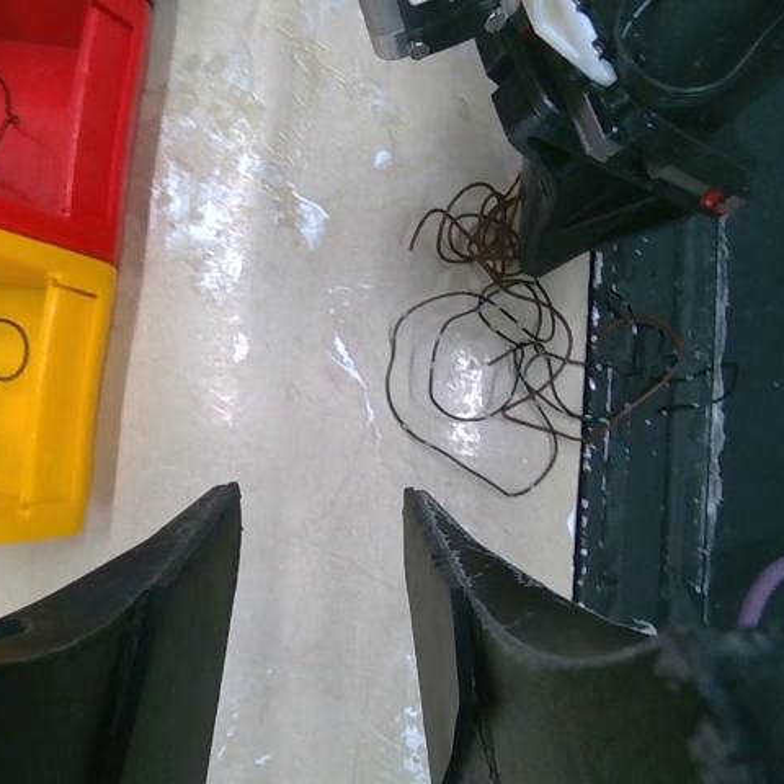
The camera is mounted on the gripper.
How far is the yellow bin seen at 51,409 from the end of the gripper fingers? Answer: 6.5 in.
